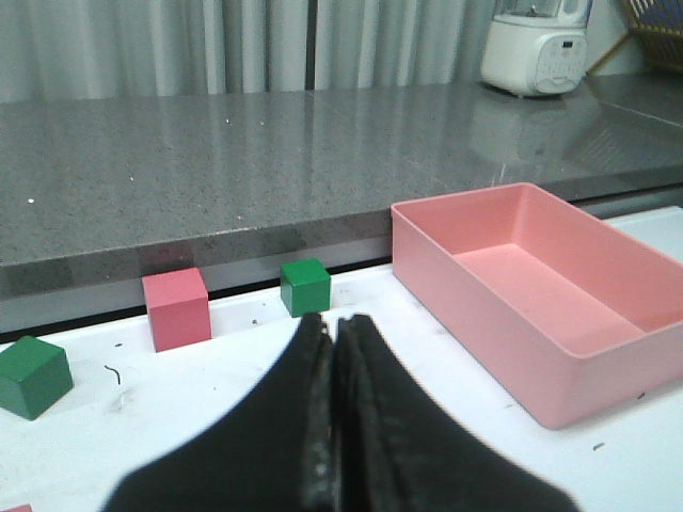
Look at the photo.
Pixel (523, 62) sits 1.207m from the camera.
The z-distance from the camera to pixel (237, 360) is 0.554m.
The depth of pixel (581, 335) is 0.614m.
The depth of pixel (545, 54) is 1.184m.
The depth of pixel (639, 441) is 0.485m.
